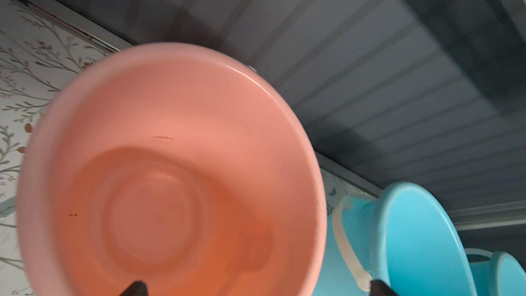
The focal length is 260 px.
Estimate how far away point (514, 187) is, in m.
0.55
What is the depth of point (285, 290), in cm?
20.3
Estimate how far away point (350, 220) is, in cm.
31.5
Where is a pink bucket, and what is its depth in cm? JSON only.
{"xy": [165, 106], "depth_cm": 25.8}
